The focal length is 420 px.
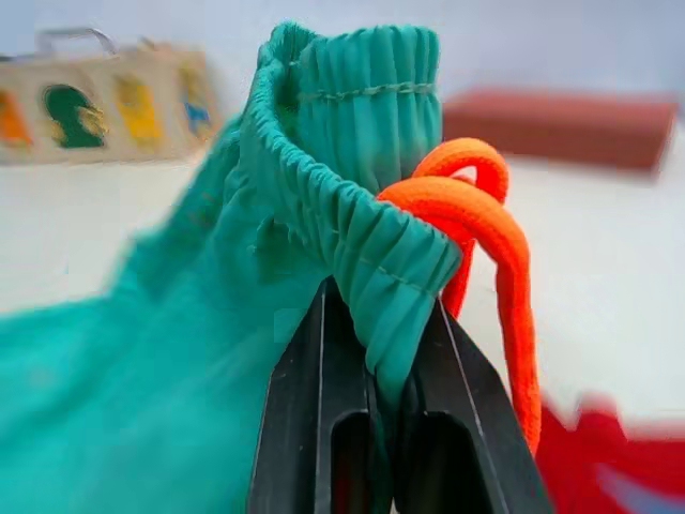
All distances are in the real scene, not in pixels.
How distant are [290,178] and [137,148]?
1.854 ft

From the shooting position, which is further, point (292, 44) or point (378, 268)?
point (292, 44)

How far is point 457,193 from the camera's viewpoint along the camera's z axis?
65mm

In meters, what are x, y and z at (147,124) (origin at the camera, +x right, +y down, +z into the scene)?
(-0.253, -0.165, 0.540)

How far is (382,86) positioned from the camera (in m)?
0.08

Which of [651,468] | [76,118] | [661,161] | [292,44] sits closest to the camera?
[292,44]

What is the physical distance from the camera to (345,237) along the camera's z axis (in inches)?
2.53

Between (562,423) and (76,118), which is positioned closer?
(562,423)

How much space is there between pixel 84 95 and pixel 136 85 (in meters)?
0.08

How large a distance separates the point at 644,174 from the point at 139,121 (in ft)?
1.88

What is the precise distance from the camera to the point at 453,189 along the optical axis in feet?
0.21

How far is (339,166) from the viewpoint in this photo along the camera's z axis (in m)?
0.08

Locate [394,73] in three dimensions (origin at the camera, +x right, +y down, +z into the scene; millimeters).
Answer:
(9, -32, 75)

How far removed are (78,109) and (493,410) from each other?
0.64m

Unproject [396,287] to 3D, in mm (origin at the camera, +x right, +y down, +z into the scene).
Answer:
(8, 5, 62)

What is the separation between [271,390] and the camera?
0.06m

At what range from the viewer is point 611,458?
0.15 metres

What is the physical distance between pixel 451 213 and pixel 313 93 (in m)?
0.04

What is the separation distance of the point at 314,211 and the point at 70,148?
0.63m

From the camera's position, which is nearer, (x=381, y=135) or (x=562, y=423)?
(x=381, y=135)

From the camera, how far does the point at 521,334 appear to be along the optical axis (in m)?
0.08

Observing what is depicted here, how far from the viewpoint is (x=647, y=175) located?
391mm

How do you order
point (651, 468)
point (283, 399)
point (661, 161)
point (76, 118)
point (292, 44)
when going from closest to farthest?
point (283, 399)
point (292, 44)
point (651, 468)
point (661, 161)
point (76, 118)
